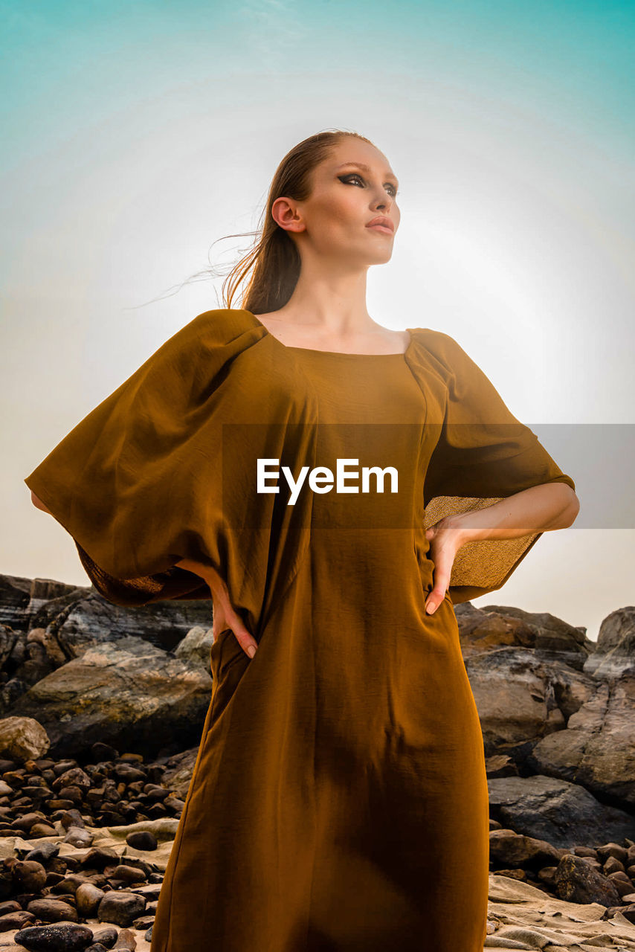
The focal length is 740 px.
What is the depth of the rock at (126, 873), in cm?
304.5
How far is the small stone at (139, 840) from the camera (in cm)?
353.9
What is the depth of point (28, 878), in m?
2.89
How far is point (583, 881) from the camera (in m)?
3.21
